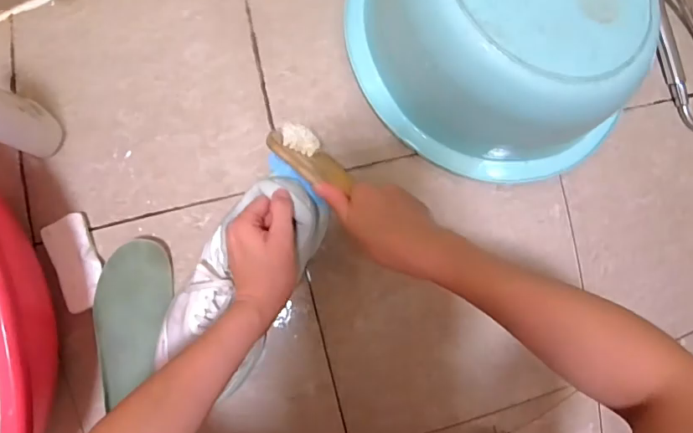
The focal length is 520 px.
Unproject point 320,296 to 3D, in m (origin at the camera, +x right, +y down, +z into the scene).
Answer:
(-0.028, 0.088, 0.567)

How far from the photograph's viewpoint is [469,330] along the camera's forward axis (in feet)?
1.909

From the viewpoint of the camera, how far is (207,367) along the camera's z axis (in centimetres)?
38.3

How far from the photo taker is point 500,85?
0.443m

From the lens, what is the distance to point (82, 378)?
536mm

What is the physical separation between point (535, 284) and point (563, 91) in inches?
7.55

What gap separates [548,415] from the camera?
57.9cm

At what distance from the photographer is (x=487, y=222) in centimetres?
58.8

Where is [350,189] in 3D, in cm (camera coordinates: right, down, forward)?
(0.4, -2.5, 48.0)

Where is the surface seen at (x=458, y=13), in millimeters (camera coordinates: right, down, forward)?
(97, -174, 416)

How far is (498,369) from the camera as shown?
577 millimetres

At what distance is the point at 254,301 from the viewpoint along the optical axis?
435 mm

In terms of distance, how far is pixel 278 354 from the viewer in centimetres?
55.9

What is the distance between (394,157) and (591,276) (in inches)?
11.37
